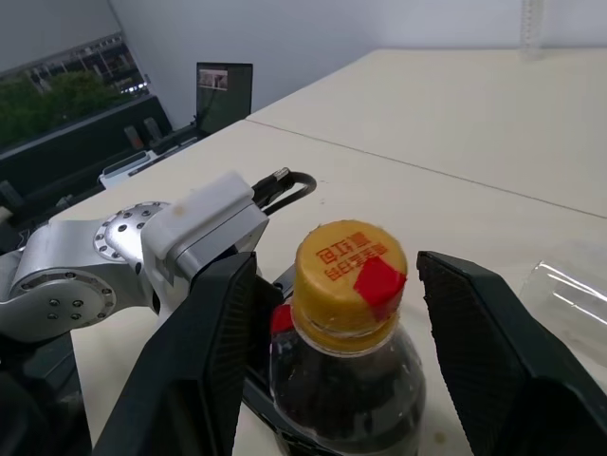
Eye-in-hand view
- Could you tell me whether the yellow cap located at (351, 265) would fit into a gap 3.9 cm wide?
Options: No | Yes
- Yes
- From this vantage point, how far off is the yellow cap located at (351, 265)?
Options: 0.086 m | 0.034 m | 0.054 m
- 0.086 m
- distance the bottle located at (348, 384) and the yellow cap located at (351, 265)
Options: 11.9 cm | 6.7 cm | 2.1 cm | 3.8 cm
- 3.8 cm
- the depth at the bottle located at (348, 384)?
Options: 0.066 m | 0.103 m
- 0.103 m
